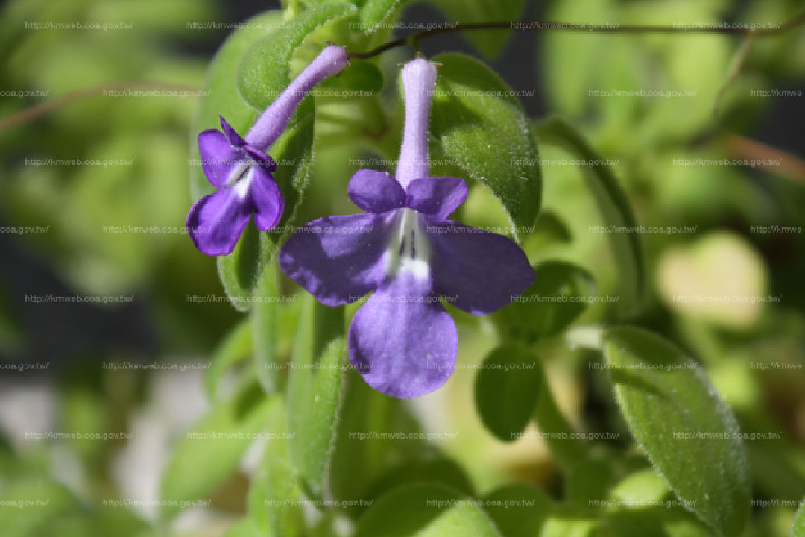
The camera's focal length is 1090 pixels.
the fuzzy green leaf at x=314, y=391 camera distance (metres): 0.138
distance camera to the green leaf at x=282, y=151 (metres): 0.134
distance from camera to the flower petal at x=404, y=338 (metres): 0.125
nearer the camera, the spot at pixel x=658, y=426 or the spot at pixel x=493, y=254: spot at pixel x=493, y=254
the spot at pixel x=445, y=281 range from camera (metres): 0.126
the spot at pixel x=382, y=229 observed depth (metres): 0.128
